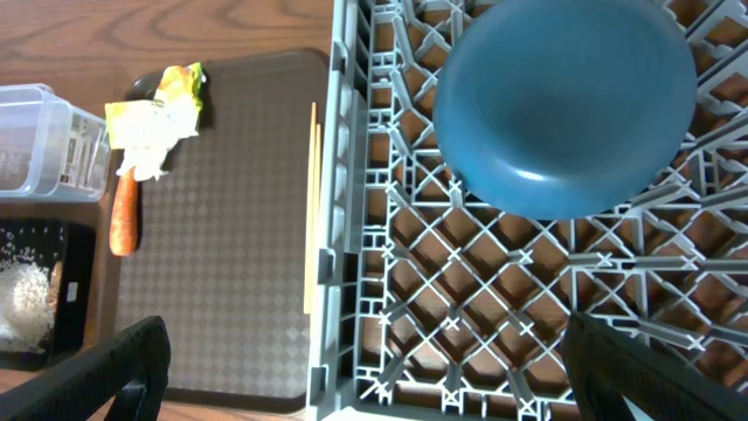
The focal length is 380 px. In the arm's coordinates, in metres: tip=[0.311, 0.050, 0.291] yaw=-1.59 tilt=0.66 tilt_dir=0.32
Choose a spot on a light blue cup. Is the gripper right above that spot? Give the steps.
Light blue cup: pixel (567, 89)
Spot straight below the gripper: (446, 298)
Gap right in the image ~ 0.098 m
Gap up in the image ~ 0.154 m
Image right, in the arm's axes = (cos(yaw), sin(yaw)) = (cos(-1.59), sin(-1.59)) = (-0.019, -1.000)
Image up, in the arm's axes = (-sin(yaw), cos(yaw)) = (1.000, -0.019)
Move = gap right * image right + gap up * image up = 0.098 * (-0.019, -1.000) + 0.154 * (1.000, -0.019) = (0.152, -0.101) m
Target = tip + move = (0.311, 0.050) + (0.152, -0.101) = (0.463, -0.051) m
Distance to move = sqrt(0.152**2 + (-0.101)**2) = 0.182 m
Lined up (within 0.02 m)? 0.182 >= 0.02, so no
